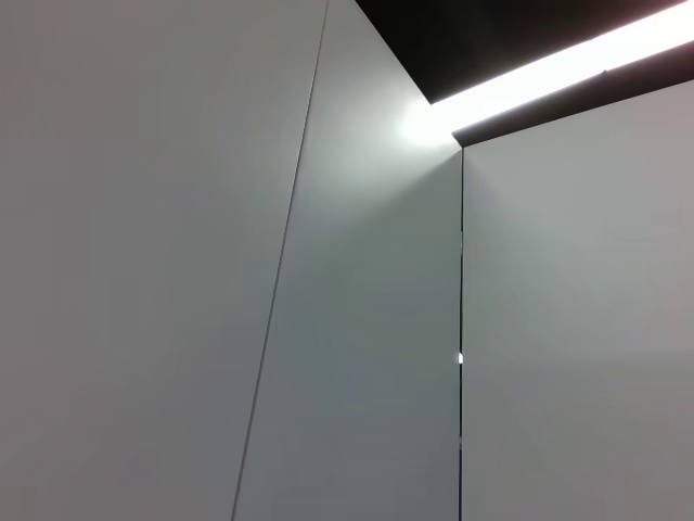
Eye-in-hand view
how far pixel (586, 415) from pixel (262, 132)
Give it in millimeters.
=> About 540 mm.
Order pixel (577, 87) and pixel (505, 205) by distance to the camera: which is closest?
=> Pixel (505, 205).
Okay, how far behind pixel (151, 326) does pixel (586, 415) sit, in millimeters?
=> About 350 mm.
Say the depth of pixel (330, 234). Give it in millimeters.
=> About 750 mm.
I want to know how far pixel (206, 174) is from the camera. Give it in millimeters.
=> About 585 mm.
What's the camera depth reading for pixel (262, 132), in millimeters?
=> About 670 mm.
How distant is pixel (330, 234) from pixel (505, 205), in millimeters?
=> About 447 mm.
